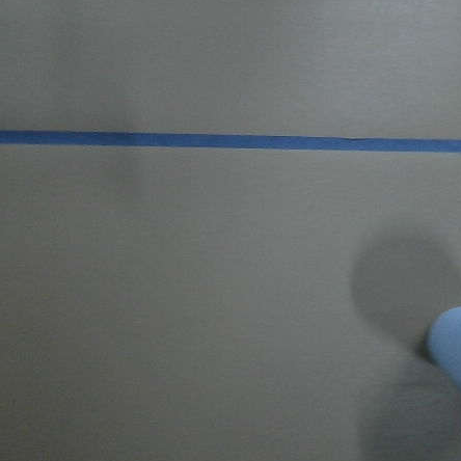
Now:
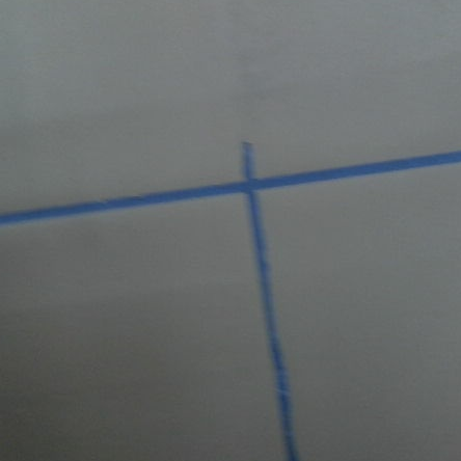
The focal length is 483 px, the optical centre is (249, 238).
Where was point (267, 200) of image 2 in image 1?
out of view
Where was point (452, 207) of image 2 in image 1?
[176, 195]
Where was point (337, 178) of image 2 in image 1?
[48, 142]
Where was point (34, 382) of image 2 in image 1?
out of view
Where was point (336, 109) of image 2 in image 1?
[57, 60]
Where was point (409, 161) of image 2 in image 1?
[135, 135]
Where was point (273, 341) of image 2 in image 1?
out of view
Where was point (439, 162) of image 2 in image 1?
[170, 142]
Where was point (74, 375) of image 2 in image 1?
out of view
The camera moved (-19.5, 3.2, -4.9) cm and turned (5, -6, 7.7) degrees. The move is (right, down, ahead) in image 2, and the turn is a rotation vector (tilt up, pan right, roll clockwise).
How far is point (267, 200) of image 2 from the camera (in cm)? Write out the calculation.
Match in image 1: out of view, so can't triangulate
Depth by eye ≈ 42.8 cm
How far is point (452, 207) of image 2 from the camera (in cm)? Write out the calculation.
Match in image 1: (176, 195)
Lens distortion: small
With the camera's turn undone = (176, 195) rotated by (-5, 6, -7.7) degrees = (225, 244)
Parallax in x = 225 - 452 = -227 px
Pixels from centre = 225 - 249 = -24 px
Depth = (focal length * move right - pixels from centre * move ahead) / parallax = (483 * (-19.5) - (-24) * (-4.9)) / (-227) = (-9418.5 - 117.6) / (-227) = -9536.1 / (-227) = 42.0 cm
